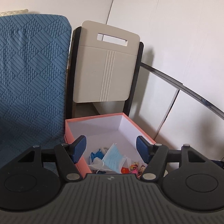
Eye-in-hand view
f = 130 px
Operator: So how far is the light blue face mask near <114, 157> from the surface at <196, 97>? Answer in m. Leave out the unit.
Robot: 0.429
Operator: From the camera, how far is the light blue face mask near <114, 157>? Answer in m. Leave out the unit.
Robot: 0.482
Operator: Range to the folded beige chair near <106, 67>? Answer in m. Leave out the unit.
Robot: 0.527
Operator: the blue quilted cushion near <25, 82> or the surface at <196, 97> nearer to camera
Robot: blue quilted cushion near <25, 82>
